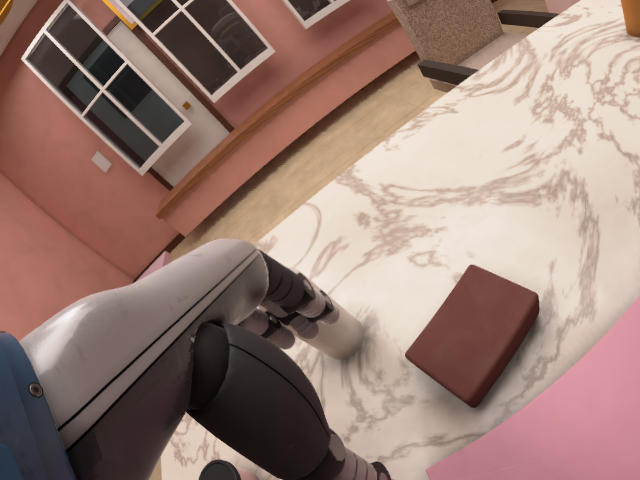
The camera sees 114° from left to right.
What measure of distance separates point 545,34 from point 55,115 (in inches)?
149.27

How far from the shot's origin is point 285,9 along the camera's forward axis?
2.490 metres

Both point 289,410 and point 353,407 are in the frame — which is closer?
point 289,410

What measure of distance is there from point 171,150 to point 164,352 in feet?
10.973

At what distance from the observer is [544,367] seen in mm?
275

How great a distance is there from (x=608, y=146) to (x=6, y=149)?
443.0cm

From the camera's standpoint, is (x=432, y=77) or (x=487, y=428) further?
(x=432, y=77)

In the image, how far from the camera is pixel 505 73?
2.015 ft

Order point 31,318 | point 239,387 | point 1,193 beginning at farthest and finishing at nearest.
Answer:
point 1,193
point 31,318
point 239,387

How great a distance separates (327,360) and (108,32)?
328.8 cm

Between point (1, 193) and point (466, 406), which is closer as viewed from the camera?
point (466, 406)

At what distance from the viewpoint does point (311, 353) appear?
0.489 m

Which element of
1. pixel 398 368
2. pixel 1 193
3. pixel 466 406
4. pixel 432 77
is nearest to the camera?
pixel 466 406

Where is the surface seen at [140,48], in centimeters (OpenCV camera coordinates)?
(-166.3, -177.4, 229.0)

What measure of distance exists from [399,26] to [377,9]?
448 mm

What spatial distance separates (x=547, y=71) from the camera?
20.83 inches

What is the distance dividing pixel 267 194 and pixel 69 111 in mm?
2275

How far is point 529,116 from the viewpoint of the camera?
496mm

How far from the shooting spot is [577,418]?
0.207 meters

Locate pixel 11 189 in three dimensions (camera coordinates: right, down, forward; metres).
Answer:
(-3.482, -0.570, 2.412)

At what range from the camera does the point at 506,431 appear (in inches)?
9.70

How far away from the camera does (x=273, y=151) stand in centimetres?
288.2

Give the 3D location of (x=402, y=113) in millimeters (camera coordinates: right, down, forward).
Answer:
(645, -989, 2329)
